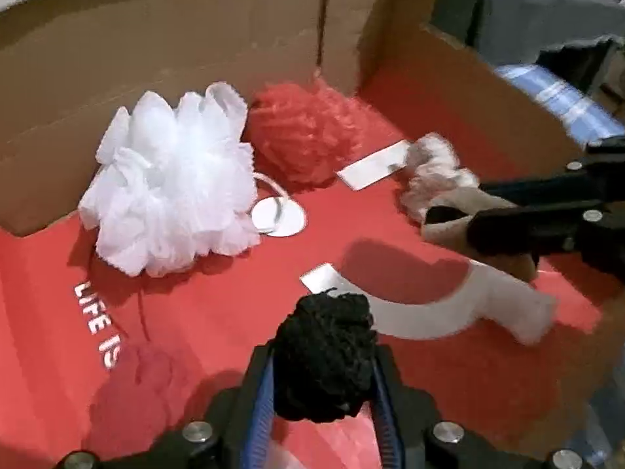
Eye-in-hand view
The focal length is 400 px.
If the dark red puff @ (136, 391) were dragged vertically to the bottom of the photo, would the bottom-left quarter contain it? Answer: yes
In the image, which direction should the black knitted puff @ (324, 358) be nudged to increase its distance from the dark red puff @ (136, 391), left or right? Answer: right
